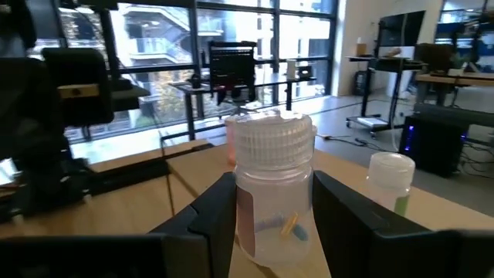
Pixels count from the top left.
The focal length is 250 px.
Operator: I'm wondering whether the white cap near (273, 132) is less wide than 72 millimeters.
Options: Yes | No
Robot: Yes
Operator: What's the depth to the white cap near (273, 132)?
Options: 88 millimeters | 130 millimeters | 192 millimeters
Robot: 88 millimeters
